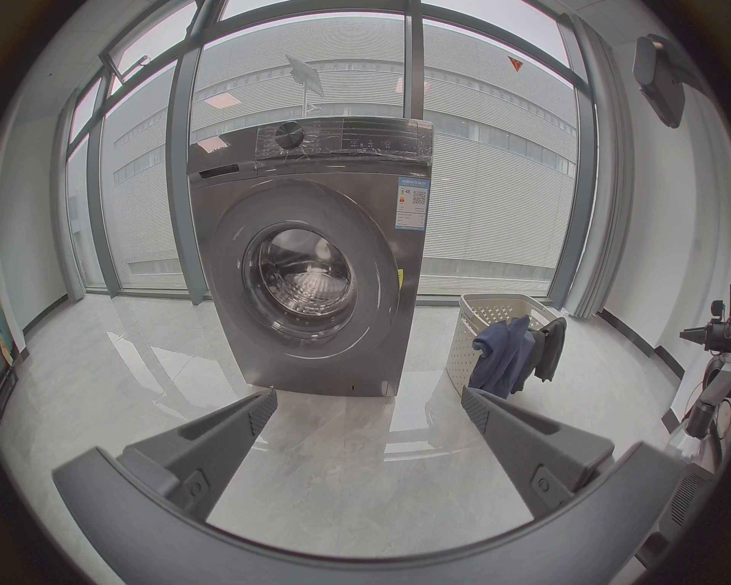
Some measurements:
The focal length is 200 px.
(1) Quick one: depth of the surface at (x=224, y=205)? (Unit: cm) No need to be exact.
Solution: 38 cm
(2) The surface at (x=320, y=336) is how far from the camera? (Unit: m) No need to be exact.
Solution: 0.51 m
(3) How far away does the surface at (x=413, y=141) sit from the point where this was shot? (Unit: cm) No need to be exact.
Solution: 33 cm
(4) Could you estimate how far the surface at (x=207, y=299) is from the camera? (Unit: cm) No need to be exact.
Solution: 127 cm
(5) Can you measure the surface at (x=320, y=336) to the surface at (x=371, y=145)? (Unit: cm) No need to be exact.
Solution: 46 cm
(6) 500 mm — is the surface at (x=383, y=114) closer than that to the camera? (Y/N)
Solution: N
